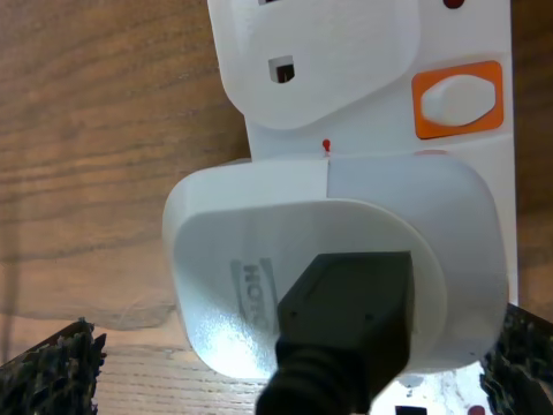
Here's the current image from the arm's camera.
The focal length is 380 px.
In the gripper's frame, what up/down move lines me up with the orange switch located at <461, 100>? up by 5.8 cm
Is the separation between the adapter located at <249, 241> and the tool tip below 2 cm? nope
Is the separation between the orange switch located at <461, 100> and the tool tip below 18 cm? yep
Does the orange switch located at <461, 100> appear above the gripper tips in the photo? yep
